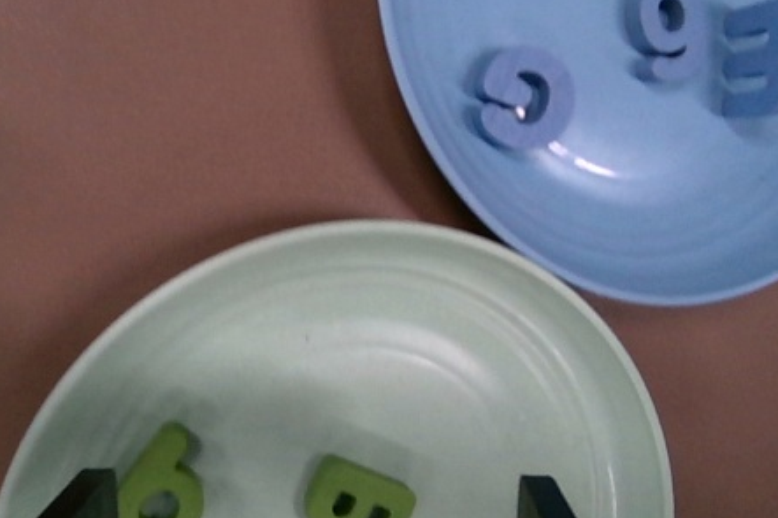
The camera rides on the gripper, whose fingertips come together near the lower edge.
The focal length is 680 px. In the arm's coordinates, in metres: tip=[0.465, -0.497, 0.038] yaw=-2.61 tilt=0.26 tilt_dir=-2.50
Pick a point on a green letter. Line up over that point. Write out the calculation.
Green letter: at (359, 506)
Spot straight below the gripper: (291, 449)
Error right in the image ≈ 0.018 m
Error up in the image ≈ -0.016 m
Image right, in the arm's axes = (cos(yaw), sin(yaw)) = (cos(-2.61), sin(-2.61)) = (-0.862, -0.507)
Image up, in the arm's axes = (-sin(yaw), cos(yaw)) = (0.507, -0.862)
Move = error right · image right + error up · image up = 0.018 · (-0.862, -0.507) + (-0.016) · (0.507, -0.862) = (-0.024, 0.005) m
Target = tip + move = (0.465, -0.497) + (-0.024, 0.005) = (0.441, -0.492) m
Distance to move = √((-0.024)² + 0.005²) = 0.025 m
Lined up already (within 0.02 m)? 0.025 ≥ 0.02, so no
